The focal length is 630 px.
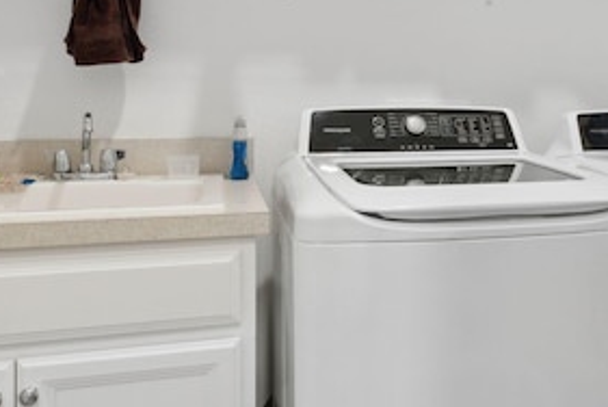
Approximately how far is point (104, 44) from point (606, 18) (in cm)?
158

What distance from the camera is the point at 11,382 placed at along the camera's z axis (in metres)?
1.33

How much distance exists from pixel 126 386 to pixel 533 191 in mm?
864

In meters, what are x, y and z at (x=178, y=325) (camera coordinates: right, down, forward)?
(-0.23, 0.23, 1.36)

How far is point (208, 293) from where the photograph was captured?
134 cm

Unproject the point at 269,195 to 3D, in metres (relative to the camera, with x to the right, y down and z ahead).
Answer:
(-0.09, -0.03, 1.98)

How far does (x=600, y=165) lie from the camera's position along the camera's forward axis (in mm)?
1492

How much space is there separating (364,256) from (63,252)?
570 mm

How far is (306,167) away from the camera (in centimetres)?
152

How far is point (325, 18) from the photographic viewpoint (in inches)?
74.8

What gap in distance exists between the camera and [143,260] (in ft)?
4.34

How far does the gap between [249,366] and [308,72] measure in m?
0.91

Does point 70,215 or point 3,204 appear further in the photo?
point 3,204

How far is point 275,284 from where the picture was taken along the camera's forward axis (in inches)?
68.8

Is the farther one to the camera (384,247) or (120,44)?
(120,44)

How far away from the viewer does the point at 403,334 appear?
3.78 ft

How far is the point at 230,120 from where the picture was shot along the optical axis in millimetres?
1920

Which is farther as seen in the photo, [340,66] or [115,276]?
[340,66]

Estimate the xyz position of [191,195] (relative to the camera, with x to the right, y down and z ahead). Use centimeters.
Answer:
(-27, -3, 168)

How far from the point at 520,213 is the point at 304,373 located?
48cm

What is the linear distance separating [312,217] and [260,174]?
85cm
